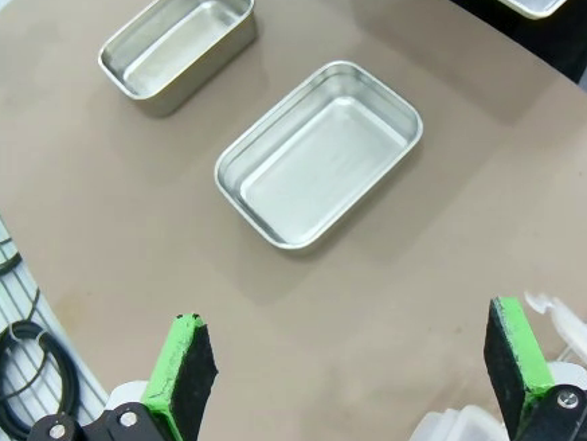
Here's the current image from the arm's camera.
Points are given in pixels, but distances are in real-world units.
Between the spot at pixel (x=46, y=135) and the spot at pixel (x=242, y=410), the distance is 43.4 centimetres.
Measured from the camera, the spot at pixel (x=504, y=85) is 49.6 centimetres away.
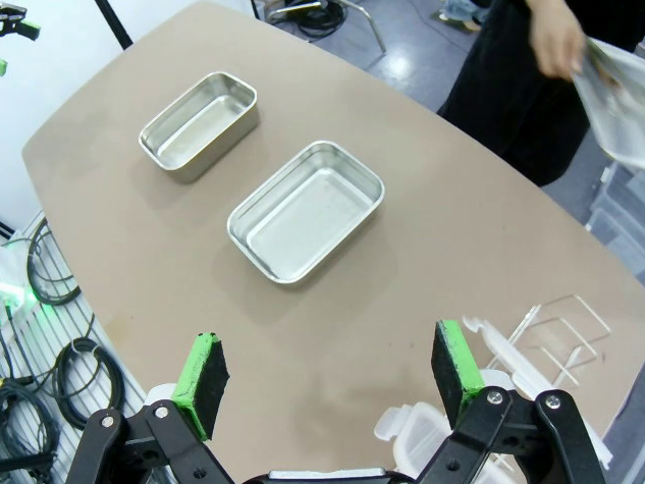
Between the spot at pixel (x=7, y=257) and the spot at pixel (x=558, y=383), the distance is 107.3 centimetres.
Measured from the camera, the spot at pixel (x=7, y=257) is 63.4 centimetres away.
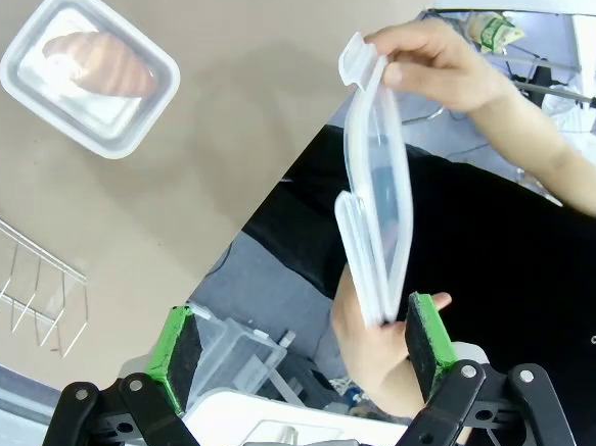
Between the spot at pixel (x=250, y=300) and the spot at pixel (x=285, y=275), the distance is 22.4 centimetres.
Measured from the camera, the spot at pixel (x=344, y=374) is 256.6 centimetres away.
